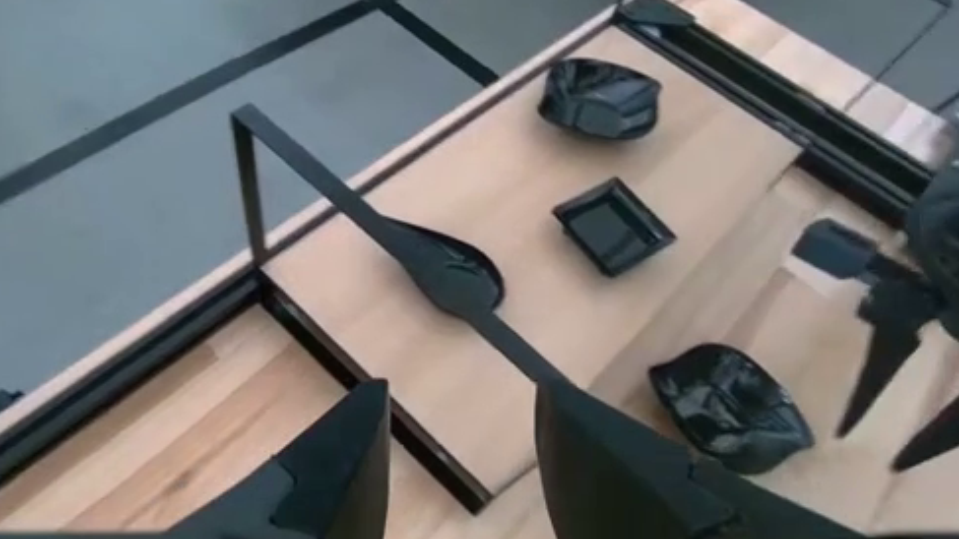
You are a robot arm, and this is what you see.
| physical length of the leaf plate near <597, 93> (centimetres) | 8.6 |
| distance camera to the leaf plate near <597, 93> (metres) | 0.467 |
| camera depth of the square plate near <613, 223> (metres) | 0.437 |
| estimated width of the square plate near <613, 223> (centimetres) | 6.0 |
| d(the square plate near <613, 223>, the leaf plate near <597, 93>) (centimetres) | 10.4 |
